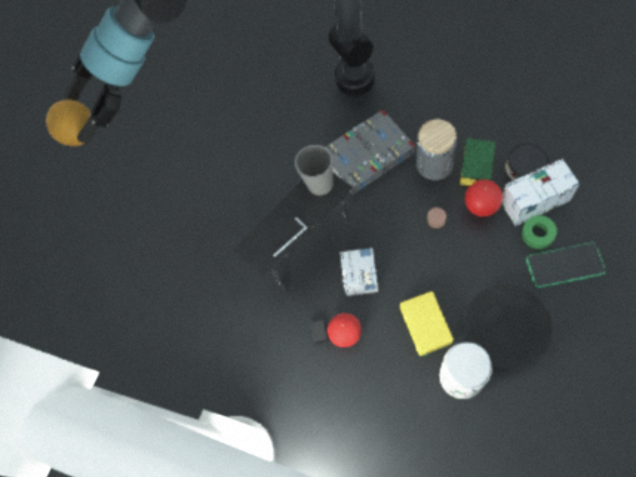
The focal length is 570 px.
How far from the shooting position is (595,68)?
1279mm

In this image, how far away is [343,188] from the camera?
1.08 m

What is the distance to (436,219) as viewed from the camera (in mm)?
1167

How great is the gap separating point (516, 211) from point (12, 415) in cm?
90.2

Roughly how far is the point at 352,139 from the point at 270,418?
60.5 centimetres

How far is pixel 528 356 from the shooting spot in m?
1.03

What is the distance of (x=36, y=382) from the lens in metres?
0.60

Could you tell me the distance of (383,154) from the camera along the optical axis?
123.4cm

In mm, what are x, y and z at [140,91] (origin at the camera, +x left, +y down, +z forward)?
(416, -347, 1428)

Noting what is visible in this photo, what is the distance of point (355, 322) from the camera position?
3.522 ft

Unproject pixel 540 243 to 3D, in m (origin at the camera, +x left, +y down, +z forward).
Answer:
(-0.446, 0.010, 1.113)

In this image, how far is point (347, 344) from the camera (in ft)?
3.52

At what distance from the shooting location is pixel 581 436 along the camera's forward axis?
0.98 meters

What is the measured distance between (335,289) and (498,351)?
343 mm

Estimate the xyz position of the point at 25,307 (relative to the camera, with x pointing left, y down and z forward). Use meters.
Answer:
(0.594, 0.143, 1.242)
